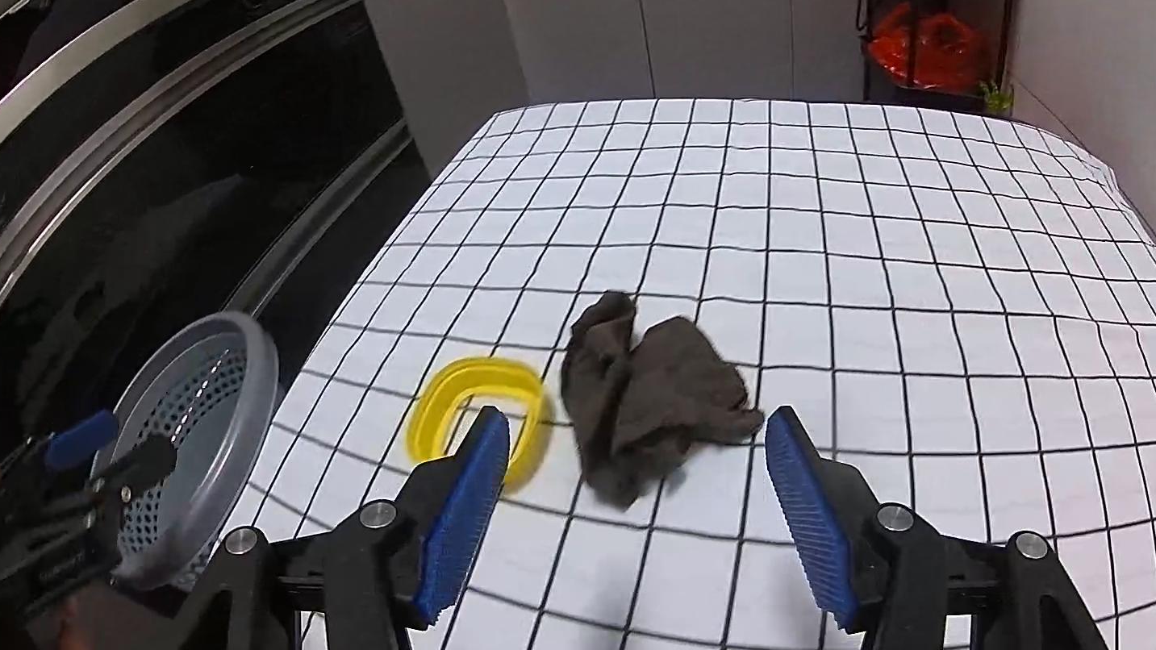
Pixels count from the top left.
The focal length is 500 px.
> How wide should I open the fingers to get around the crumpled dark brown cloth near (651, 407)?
7.9 cm
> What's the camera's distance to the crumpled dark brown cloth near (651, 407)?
20.6 cm
